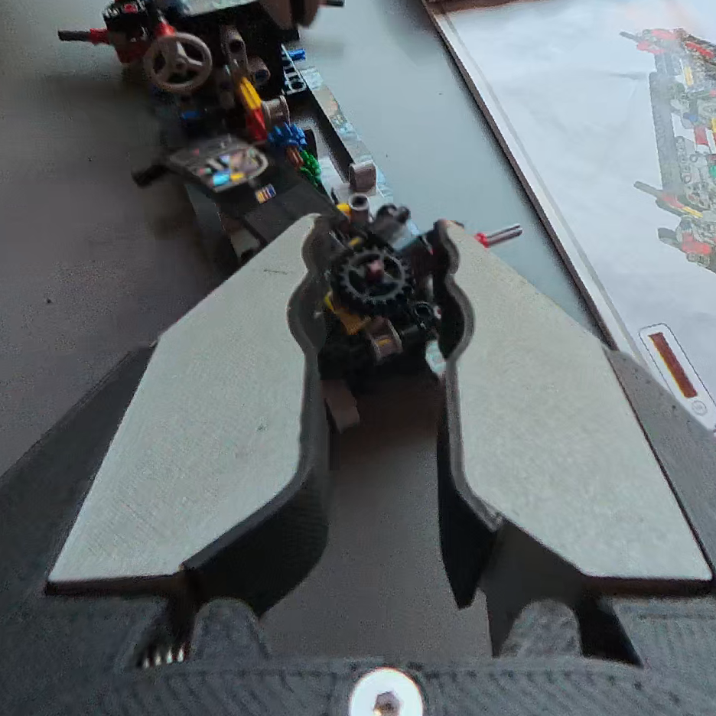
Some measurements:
How far into the scene is pixel (x=298, y=170), counting from the camera in inches? Digits only.
Answer:
7.1
What distance is pixel (x=359, y=613) from the camera at in inches? Digits only.
Answer:
6.6
how far apart pixel (x=392, y=9) and pixel (x=200, y=18)
In inches, please. Digits only.
Answer:
5.1
Give the depth of pixel (x=622, y=170) relative to the camera. In inches, please. Digits only.
Answer:
9.3
What's the range from the camera to pixel (x=5, y=58) in inches? Digits only.
Answer:
10.8
i need the depth for pixel (x=392, y=9)
In inches, please. Digits only.
Answer:
11.3
Let me know the depth of pixel (x=200, y=18). In inches, please. Digits only.
Answer:
7.8
